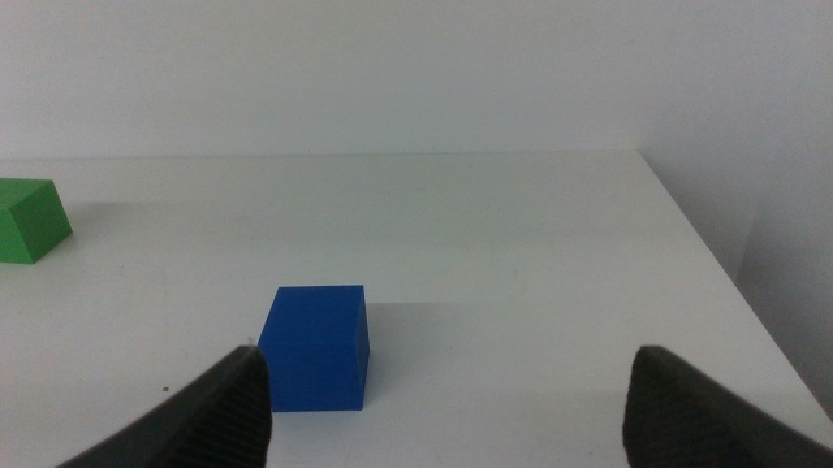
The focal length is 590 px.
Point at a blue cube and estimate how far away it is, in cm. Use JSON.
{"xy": [314, 343], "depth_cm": 28.9}
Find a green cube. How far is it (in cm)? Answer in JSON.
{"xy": [35, 228], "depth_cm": 46.0}
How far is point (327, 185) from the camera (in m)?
0.569
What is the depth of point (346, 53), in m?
0.577
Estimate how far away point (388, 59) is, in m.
0.578
